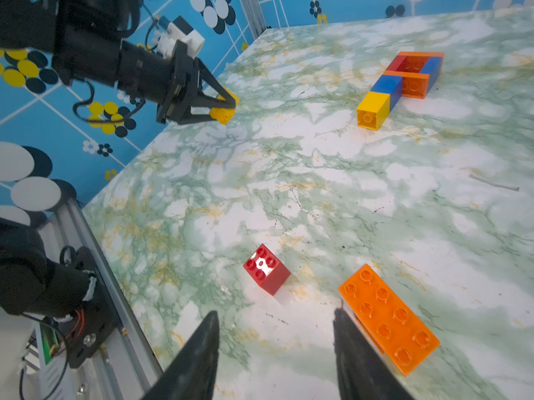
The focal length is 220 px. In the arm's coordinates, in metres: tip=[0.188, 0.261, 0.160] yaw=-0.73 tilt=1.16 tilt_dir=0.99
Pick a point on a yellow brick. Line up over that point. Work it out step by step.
Yellow brick: pixel (372, 111)
Spot straight below the gripper: (327, 358)
Gap right in the picture ≈ 0.107 m
Gap up in the picture ≈ 0.265 m
Picture right, in the arm's axes = (cos(yaw), sin(yaw)) = (cos(-0.73), sin(-0.73)) = (0.745, -0.667)
Picture up, in the arm's axes = (-sin(yaw), cos(yaw)) = (0.667, 0.745)
Move = gap right · picture right + gap up · picture up = 0.107 · (0.745, -0.667) + 0.265 · (0.667, 0.745) = (0.256, 0.126) m
Goal = tip + move = (0.188, 0.261) + (0.256, 0.126) = (0.444, 0.387) m
Length of the move = √(0.256² + 0.126²) = 0.285 m
Lined up to begin with (within 0.02 m)? 0.285 ≥ 0.02, so no
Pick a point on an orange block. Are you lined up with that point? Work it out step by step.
Orange block: pixel (396, 329)
Spot straight below the gripper: (327, 358)
Gap right in the picture ≈ 0.057 m
Gap up in the picture ≈ 0.010 m
Picture right, in the arm's axes = (cos(yaw), sin(yaw)) = (cos(-0.73), sin(-0.73)) = (0.745, -0.667)
Picture up, in the arm's axes = (-sin(yaw), cos(yaw)) = (0.667, 0.745)
Move = gap right · picture right + gap up · picture up = 0.057 · (0.745, -0.667) + 0.010 · (0.667, 0.745) = (0.049, -0.031) m
Goal = tip + move = (0.188, 0.261) + (0.049, -0.031) = (0.237, 0.230) m
Length of the move = √(0.049² + (-0.031)²) = 0.058 m
Lined up (within 0.02 m)? 0.058 ≥ 0.02, so no
